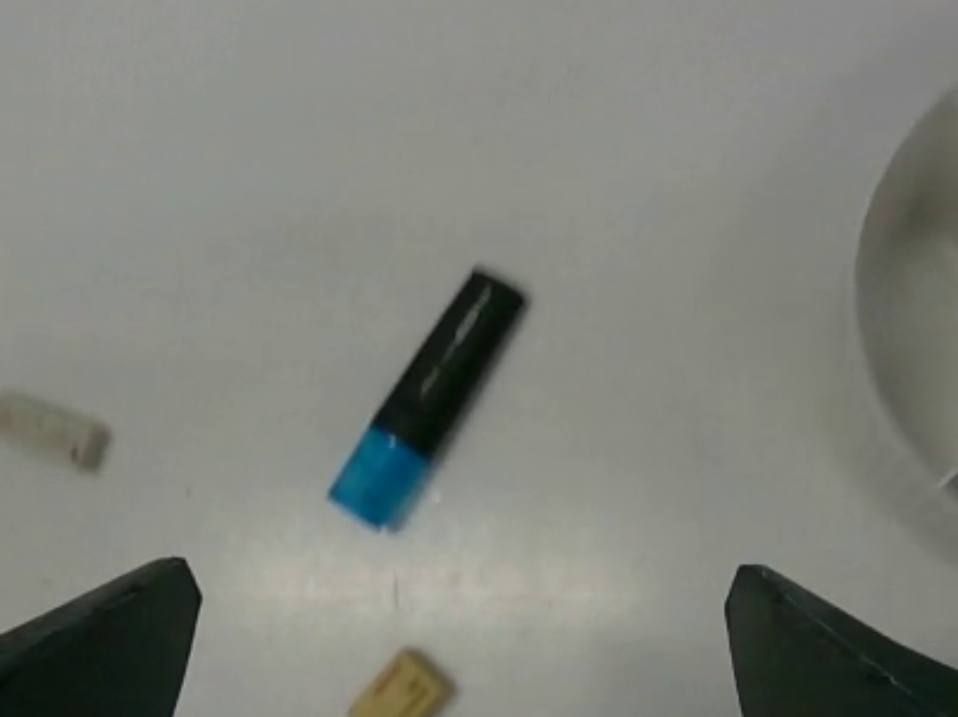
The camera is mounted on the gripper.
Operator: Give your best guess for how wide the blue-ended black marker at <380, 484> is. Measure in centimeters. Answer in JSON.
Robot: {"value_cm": 2.6}
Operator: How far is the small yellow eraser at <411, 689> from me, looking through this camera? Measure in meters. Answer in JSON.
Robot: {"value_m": 0.332}
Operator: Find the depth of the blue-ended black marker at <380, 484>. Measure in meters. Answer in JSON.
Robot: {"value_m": 0.345}
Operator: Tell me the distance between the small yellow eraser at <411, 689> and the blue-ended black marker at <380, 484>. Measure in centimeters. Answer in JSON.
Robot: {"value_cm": 7.5}
